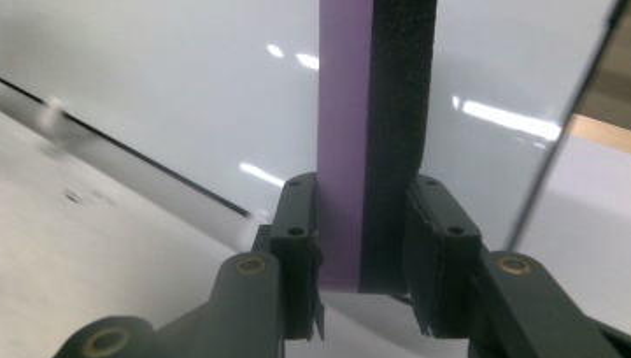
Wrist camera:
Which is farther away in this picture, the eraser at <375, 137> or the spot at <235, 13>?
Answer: the spot at <235, 13>
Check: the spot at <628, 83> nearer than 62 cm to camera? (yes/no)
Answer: no
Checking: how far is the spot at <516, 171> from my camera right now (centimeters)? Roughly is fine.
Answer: 15 cm
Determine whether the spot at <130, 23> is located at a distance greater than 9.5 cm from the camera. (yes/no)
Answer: yes
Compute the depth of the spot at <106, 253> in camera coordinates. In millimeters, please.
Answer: 202 mm
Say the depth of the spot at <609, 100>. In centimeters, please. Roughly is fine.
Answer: 120 cm
